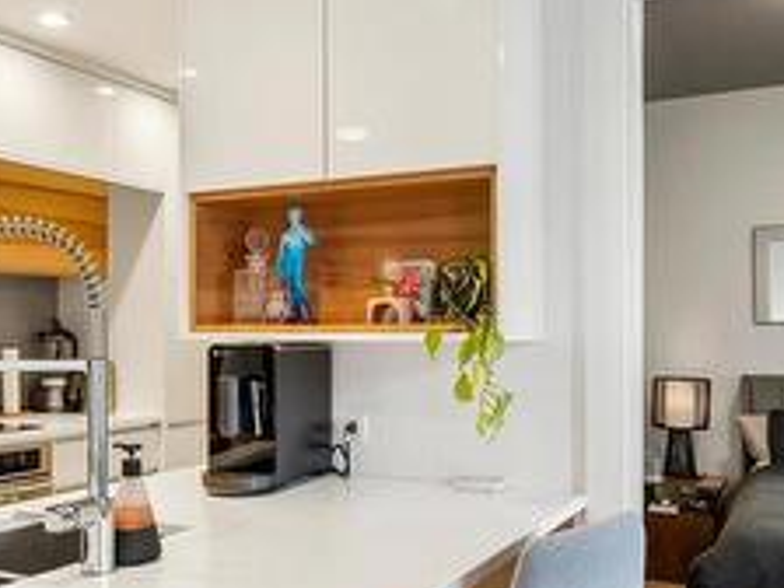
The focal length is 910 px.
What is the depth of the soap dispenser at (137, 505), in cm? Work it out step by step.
Edges: (133, 444), (138, 566)
Real span ≈ 20.4 cm
Span in the image = √((138 - 133)² + (566 - 444)²) = 122 px
Distance = focal length × real span / span in the image = 910 × 20.4 / 122 = 152.2 cm
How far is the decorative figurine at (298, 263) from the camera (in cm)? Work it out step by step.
Edges: (298, 203), (292, 322)
Real span ≈ 30.7 cm
Span in the image = √((298 - 292)² + (322 - 203)²) = 119 px
Distance = focal length × real span / span in the image = 910 × 30.7 / 119 = 234.8 cm
